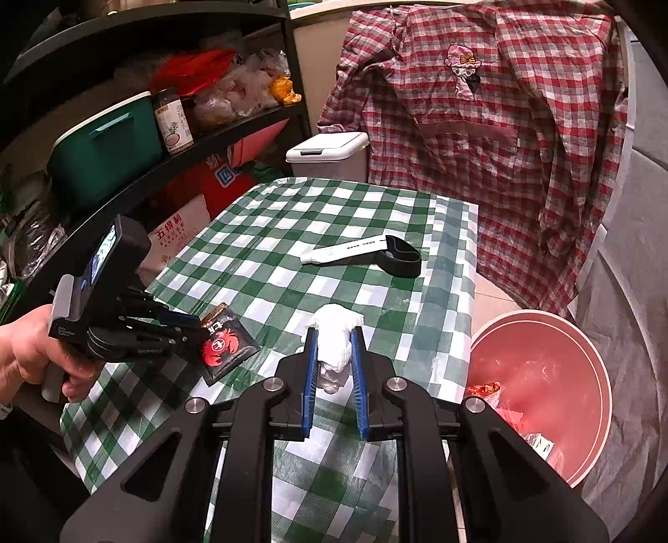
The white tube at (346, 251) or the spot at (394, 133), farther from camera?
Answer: The spot at (394, 133) is more distant.
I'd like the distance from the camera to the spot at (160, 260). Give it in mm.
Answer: It's 469 mm away.
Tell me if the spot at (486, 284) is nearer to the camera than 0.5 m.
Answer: No
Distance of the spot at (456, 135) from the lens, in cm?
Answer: The spot at (456, 135) sits about 54.1 cm away.
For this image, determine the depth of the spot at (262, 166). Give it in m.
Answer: The spot at (262, 166) sits about 0.796 m away.
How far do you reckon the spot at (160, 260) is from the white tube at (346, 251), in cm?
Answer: About 41.9 cm, straight-line.
